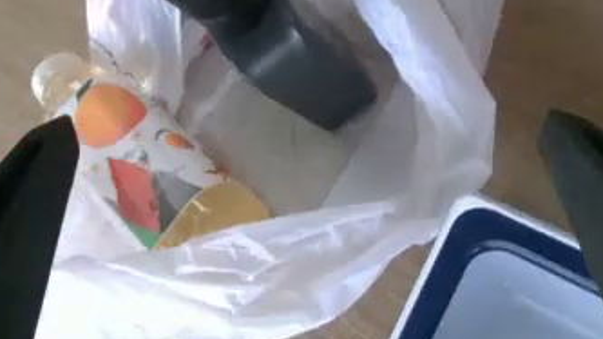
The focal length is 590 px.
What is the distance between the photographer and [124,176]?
29.7cm

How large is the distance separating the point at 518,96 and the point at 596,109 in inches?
1.23

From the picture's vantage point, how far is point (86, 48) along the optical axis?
38.5 cm

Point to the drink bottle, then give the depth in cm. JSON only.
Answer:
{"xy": [143, 167], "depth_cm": 29.6}

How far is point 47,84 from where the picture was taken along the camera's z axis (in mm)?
314

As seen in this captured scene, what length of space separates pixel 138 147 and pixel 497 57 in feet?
0.590

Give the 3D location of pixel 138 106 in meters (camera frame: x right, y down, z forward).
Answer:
(-0.088, -0.034, 0.313)

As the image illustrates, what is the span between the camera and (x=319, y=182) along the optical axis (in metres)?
0.302

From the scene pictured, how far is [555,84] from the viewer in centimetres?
26.3

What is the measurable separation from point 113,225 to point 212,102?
0.091 m

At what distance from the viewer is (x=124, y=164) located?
0.978 feet

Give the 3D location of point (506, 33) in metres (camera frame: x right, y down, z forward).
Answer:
(0.094, -0.063, 0.278)

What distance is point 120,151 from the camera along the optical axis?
300 millimetres

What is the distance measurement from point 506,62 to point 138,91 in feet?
0.622

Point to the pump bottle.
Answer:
[270, 31]

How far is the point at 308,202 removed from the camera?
0.304 meters
